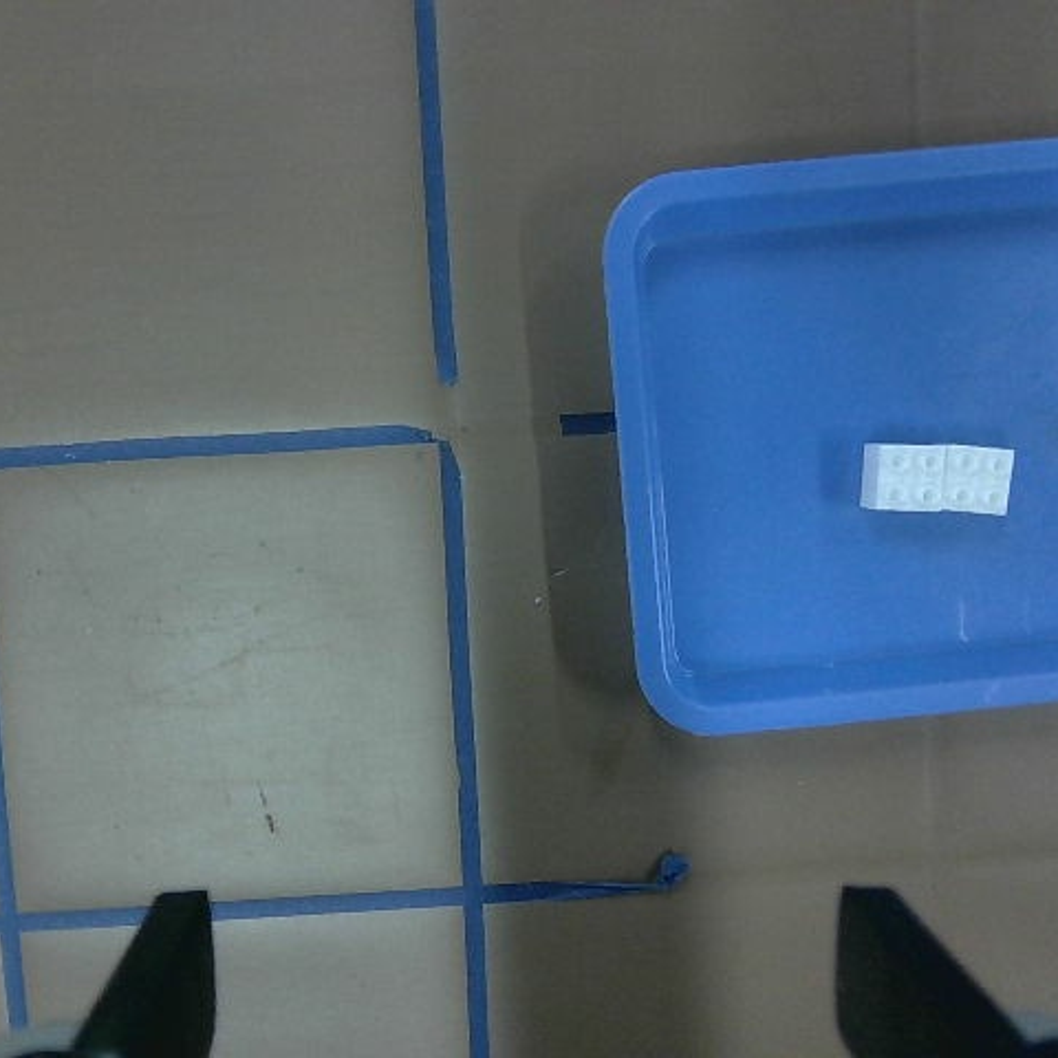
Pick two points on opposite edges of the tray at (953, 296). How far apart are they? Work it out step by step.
Real size ≈ 26.5 cm
Edge pixels: (873, 156), (918, 712)
Apparent size = √((918 − 873)² + (712 − 156)²) = 558 px
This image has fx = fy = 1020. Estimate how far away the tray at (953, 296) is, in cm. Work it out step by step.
Depth = focal length × real size ÷ apparent size = 1020 × 26.5 ÷ 558 = 48.4 cm
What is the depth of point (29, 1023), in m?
0.53
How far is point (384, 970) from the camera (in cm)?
53.2
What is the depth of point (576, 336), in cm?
50.7
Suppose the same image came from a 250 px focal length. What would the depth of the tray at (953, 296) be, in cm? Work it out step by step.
Depth = focal length × real size ÷ apparent size = 250 × 26.5 ÷ 558 = 11.9 cm
